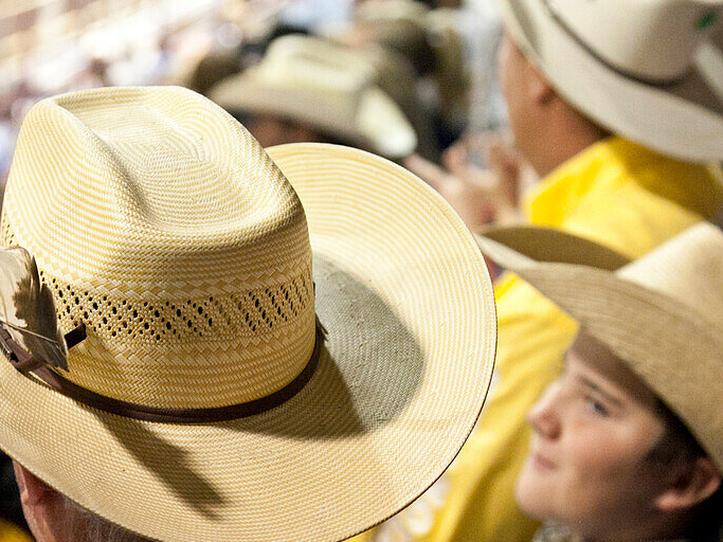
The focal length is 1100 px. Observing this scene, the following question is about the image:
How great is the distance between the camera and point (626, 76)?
224 cm

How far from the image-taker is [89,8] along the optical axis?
5230 millimetres

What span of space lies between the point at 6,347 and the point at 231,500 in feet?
0.74

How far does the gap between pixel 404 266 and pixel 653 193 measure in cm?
117

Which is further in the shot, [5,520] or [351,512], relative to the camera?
[5,520]

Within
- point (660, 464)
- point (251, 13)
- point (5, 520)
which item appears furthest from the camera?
point (251, 13)

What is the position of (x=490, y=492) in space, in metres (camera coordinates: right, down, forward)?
(0.20, 0.34, 1.72)

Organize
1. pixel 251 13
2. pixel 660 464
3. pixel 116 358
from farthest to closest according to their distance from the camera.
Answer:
pixel 251 13, pixel 660 464, pixel 116 358

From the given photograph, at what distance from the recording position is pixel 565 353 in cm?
156

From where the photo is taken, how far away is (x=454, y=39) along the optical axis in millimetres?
4835

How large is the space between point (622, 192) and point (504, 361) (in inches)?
22.1

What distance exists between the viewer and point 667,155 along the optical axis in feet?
7.18

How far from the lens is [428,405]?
103 centimetres

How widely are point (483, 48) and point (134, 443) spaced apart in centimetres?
439

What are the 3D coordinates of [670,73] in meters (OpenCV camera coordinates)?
(0.63, -0.40, 2.24)

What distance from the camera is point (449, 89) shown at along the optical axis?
484cm

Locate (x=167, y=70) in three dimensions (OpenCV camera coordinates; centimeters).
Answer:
(-77, -80, 440)

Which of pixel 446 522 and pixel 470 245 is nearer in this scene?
pixel 470 245

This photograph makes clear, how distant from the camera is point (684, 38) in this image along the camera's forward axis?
2.19 metres

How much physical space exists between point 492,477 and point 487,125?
11.6ft

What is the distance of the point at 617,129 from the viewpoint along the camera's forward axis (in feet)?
6.99

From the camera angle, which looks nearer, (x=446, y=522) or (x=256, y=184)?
(x=256, y=184)

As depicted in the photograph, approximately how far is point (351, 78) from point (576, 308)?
2210mm
